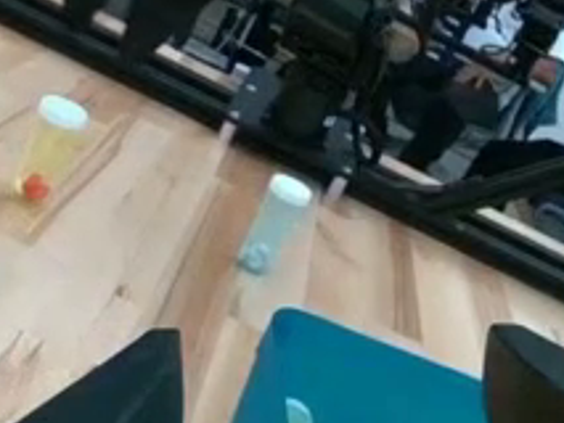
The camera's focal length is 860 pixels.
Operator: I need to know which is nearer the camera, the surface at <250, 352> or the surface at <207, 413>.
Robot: the surface at <207, 413>
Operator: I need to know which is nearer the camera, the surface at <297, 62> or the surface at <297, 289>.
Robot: the surface at <297, 289>
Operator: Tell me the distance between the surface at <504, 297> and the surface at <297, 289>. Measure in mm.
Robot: around 250mm
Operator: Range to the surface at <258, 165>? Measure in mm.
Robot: around 751mm
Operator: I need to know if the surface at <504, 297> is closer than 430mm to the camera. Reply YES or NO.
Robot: NO
